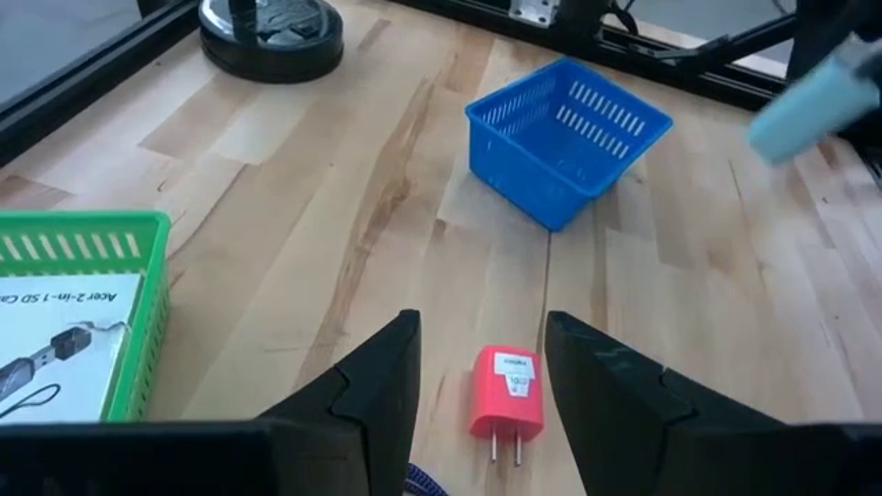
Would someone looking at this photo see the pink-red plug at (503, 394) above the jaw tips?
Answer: No.
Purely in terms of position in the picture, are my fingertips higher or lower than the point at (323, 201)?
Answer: The fingertips are lower in the picture.
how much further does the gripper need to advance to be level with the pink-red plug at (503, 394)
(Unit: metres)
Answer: Looks like 0.081 metres.
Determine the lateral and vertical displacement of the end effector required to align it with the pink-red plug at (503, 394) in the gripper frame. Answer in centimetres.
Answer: You'd move 1.8 centimetres to the right and 8.1 centimetres down.
